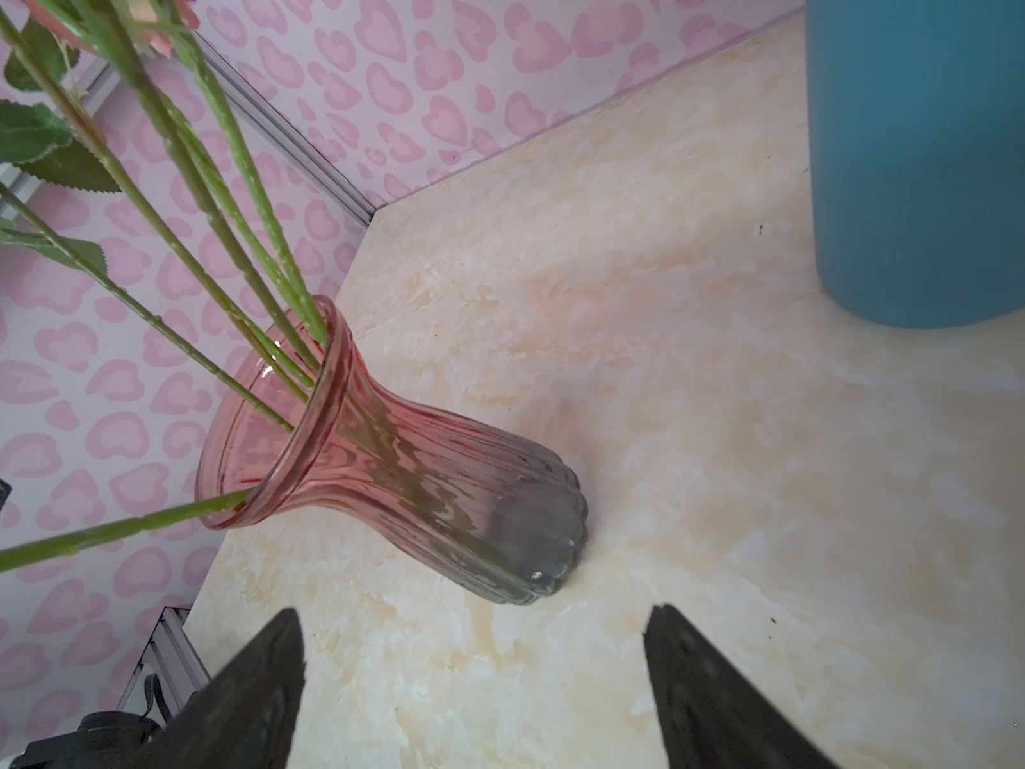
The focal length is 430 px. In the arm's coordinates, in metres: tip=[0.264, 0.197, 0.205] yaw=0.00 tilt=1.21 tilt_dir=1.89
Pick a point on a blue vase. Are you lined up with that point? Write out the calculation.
Blue vase: pixel (947, 86)
Where the gripper would land if it went straight down: (714, 678)
Gap right in the image ~ 0.148 m
Gap up in the image ~ 0.137 m
Image right, in the arm's axes = (cos(yaw), sin(yaw)) = (cos(0.00), sin(0.00)) = (1.000, 0.000)
Image up, in the arm's axes = (-sin(yaw), cos(yaw)) = (0.000, 1.000)
Move = gap right * image right + gap up * image up = 0.148 * (1.000, 0.000) + 0.137 * (0.000, 1.000) = (0.148, 0.137) m
Goal = tip + move = (0.264, 0.197) + (0.148, 0.137) = (0.412, 0.334) m
Distance to move = sqrt(0.148**2 + 0.137**2) = 0.202 m
Lined up (within 0.02 m)? 0.202 >= 0.02, so no
